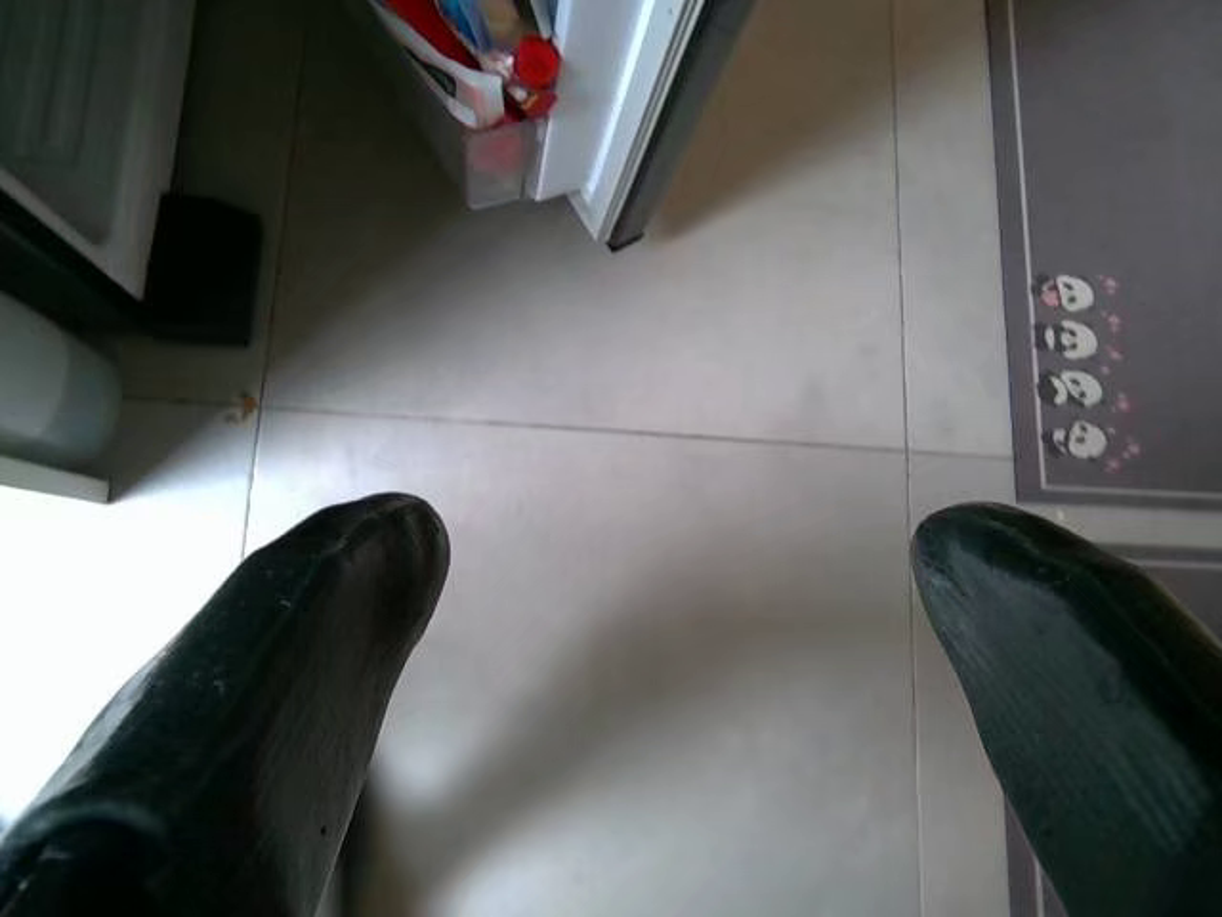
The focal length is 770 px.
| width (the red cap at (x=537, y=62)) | 2.7 centimetres. |
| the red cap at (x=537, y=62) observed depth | 44.9 centimetres. |
